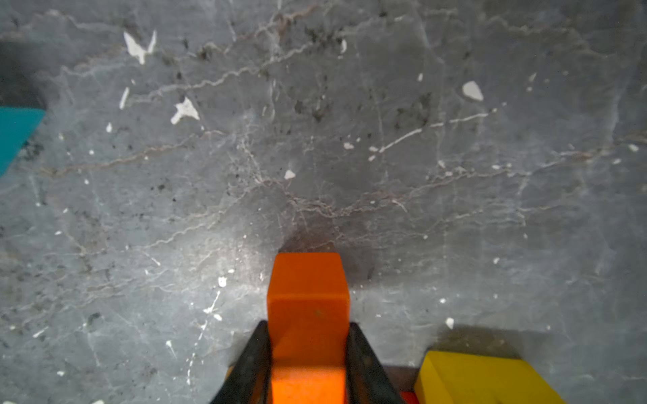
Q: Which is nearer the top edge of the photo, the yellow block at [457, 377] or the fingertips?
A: The fingertips are closer to the top edge than the yellow block at [457, 377].
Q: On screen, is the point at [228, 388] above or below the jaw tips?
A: The point at [228, 388] appears below the jaw tips in the frame.
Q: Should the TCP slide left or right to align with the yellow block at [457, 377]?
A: Should be right.
